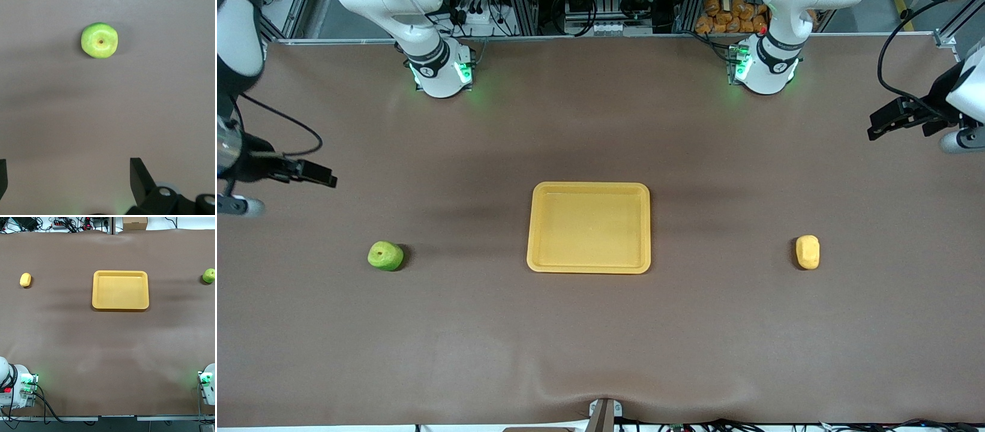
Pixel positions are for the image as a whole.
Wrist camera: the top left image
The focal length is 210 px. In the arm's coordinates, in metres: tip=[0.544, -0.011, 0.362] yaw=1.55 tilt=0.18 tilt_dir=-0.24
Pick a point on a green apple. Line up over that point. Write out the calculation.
Green apple: pixel (98, 41)
Going straight down, the gripper lands at: (82, 67)
Gap right in the picture ≈ 0.037 m
Gap up in the picture ≈ 0.068 m
Picture right, in the arm's axes = (cos(yaw), sin(yaw)) = (cos(1.55), sin(1.55)) = (0.021, 1.000)
Picture up, in the arm's axes = (-sin(yaw), cos(yaw)) = (-1.000, 0.021)
Move = gap right × picture right + gap up × picture up = 0.037 × (0.021, 1.000) + 0.068 × (-1.000, 0.021) = (-0.067, 0.038) m
Goal = tip + move = (0.544, -0.011) + (-0.067, 0.038) = (0.477, 0.027) m
Distance to move = √((-0.067)² + 0.038²) = 0.077 m
Lined up already (within 0.02 m)? 0.077 ≥ 0.02, so no
